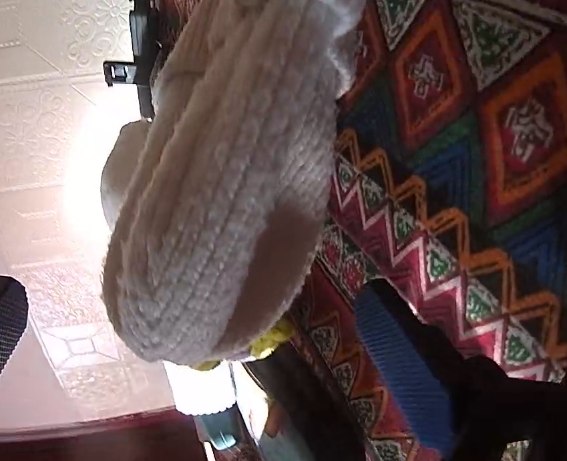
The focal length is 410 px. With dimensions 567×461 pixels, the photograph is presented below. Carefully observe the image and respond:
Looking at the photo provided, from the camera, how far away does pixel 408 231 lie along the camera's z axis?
14.0 cm

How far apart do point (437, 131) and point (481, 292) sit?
50 mm

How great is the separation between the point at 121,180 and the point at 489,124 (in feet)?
0.992

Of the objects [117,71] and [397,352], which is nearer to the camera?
[397,352]

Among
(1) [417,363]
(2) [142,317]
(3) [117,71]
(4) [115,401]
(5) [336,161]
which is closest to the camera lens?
(1) [417,363]

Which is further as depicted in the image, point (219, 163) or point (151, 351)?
point (151, 351)

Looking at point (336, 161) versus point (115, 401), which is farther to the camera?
point (115, 401)

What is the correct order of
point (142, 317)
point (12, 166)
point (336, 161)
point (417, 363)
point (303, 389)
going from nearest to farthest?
point (417, 363) < point (142, 317) < point (336, 161) < point (303, 389) < point (12, 166)

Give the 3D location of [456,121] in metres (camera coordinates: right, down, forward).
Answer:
(0.052, -0.029, 0.111)

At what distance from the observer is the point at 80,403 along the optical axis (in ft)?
3.193

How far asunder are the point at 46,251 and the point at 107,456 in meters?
1.534

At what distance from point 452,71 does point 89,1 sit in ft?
1.731

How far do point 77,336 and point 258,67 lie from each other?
88.3 cm

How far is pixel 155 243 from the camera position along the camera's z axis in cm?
10.8

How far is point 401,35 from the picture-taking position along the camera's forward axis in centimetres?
12.1

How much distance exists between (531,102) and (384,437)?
0.152 metres

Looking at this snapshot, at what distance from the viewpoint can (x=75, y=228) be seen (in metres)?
0.648

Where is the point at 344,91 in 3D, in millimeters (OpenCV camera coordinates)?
(25, -52, 151)

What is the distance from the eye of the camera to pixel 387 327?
105mm

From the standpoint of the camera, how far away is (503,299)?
106 millimetres

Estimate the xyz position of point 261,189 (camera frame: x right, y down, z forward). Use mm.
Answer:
(-5, -10, 102)

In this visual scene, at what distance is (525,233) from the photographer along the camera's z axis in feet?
0.316

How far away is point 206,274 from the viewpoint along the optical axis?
0.111 m
